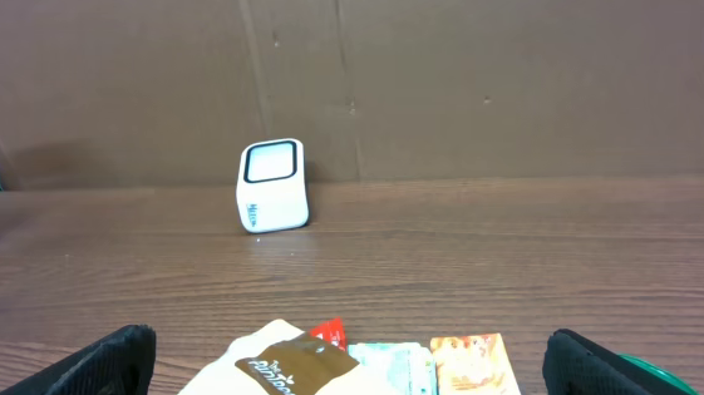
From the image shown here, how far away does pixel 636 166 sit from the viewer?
0.540m

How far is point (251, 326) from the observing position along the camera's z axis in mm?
375

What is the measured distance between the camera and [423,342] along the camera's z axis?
0.331 m

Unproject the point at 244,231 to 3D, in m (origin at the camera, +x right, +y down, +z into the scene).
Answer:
(-0.146, 0.046, 0.549)

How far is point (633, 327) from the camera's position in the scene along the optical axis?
316mm

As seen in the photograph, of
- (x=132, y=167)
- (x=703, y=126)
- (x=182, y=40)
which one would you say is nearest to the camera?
(x=703, y=126)

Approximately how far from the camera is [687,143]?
0.513 meters

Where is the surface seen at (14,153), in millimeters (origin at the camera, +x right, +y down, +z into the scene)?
(-705, -92, 841)

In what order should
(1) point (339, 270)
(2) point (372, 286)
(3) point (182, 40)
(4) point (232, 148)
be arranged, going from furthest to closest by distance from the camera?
(4) point (232, 148)
(3) point (182, 40)
(1) point (339, 270)
(2) point (372, 286)

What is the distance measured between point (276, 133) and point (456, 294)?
15.80 inches

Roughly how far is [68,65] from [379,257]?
25.79 inches

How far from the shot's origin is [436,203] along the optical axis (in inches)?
21.61

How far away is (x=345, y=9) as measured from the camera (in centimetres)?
54.6

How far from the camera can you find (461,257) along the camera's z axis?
0.431 metres

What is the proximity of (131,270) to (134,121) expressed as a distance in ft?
1.107

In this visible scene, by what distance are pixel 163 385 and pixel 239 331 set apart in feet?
0.240

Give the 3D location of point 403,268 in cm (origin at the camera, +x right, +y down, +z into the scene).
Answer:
(5.4, 7.5, 42.5)

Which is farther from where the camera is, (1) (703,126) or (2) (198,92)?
(2) (198,92)

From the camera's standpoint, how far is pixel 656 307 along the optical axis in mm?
331

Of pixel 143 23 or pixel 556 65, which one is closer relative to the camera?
pixel 556 65

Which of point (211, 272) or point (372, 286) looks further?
point (211, 272)

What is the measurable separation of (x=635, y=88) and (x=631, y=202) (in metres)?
0.143

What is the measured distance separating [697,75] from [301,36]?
498 mm
